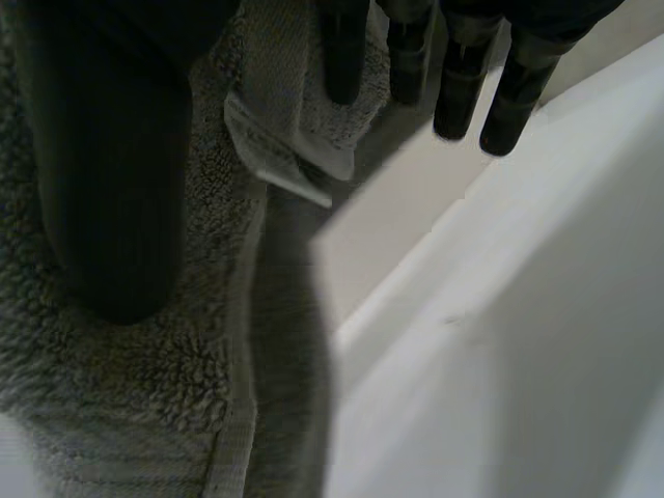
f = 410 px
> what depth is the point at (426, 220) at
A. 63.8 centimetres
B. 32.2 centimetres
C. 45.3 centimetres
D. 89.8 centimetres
A.
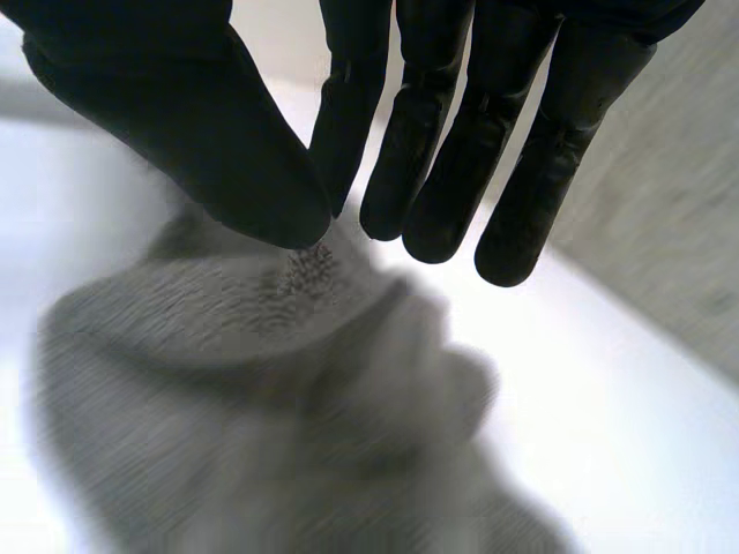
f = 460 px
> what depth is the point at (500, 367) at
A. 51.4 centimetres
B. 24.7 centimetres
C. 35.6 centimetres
C.
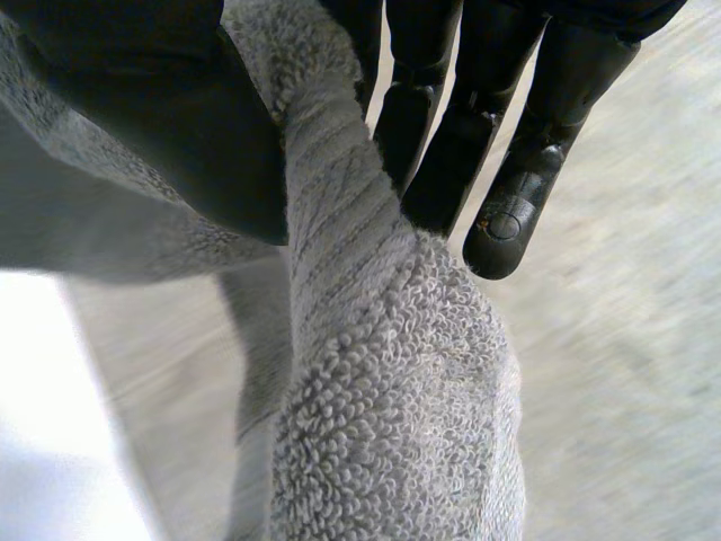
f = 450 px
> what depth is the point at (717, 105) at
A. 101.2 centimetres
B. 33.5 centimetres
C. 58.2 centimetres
C.
